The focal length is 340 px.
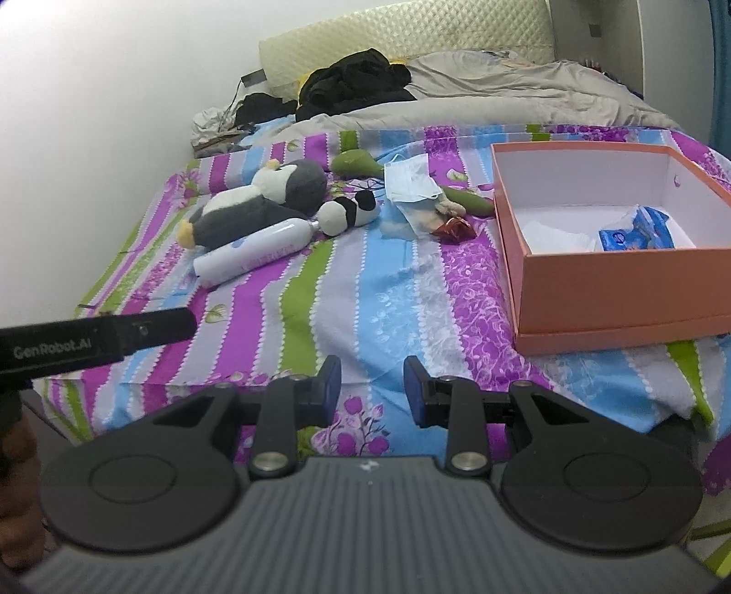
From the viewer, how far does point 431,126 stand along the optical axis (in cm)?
77.0

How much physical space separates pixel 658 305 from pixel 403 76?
3.914 ft

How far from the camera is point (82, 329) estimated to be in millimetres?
95

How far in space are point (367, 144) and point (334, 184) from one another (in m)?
0.185

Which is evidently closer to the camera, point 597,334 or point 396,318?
point 597,334

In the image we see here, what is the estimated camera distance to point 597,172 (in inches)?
17.40

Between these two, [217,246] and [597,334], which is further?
[217,246]

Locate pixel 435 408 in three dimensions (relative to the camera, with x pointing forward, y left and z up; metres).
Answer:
(0.092, -0.019, -0.036)

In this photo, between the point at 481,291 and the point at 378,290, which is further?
the point at 378,290

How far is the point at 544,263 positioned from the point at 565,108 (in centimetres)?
80.0

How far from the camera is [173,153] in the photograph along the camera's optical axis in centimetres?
156.5

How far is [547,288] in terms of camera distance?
0.257 meters

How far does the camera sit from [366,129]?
812 millimetres

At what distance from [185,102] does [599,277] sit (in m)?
2.191

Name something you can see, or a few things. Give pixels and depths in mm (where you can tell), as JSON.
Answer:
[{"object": "blue packet", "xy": [637, 233], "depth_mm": 325}, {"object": "face mask", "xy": [411, 182], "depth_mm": 613}, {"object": "grey duvet", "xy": [480, 92]}, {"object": "small panda plush", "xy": [349, 214], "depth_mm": 563}, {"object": "red wrapper", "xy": [452, 228], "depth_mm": 492}, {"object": "orange box", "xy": [621, 283], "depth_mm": 235}]

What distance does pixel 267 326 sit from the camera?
43.0 cm

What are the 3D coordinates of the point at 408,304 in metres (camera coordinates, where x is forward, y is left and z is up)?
(0.413, -0.046, -0.027)

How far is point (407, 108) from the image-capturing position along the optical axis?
826 millimetres
